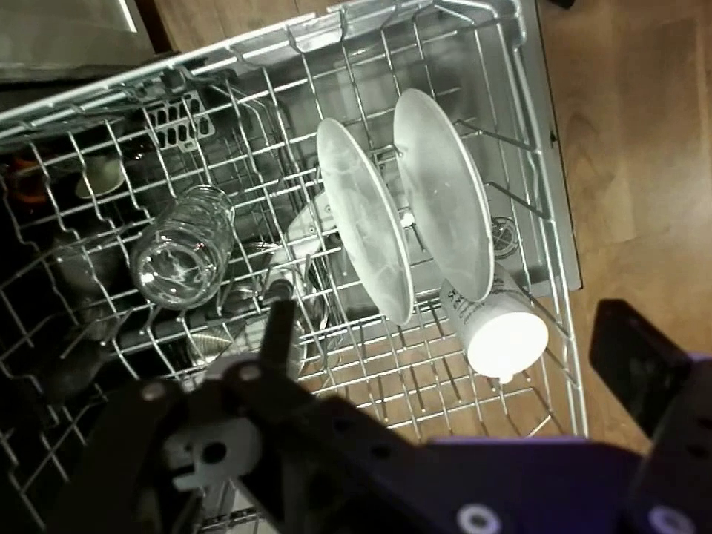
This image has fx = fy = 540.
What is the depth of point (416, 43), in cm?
53.8
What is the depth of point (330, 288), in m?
0.637
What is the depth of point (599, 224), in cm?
123.6
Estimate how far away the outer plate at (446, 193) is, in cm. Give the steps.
Real span: about 19.2 cm
Edges: (408, 89), (483, 300)
Span in the image = sqrt((483 - 408)^2 + (300 - 89)^2) = 224 px
Distance from the camera = focal length * real span / span in the image = 540 * 19.2 / 224 = 46.3 cm
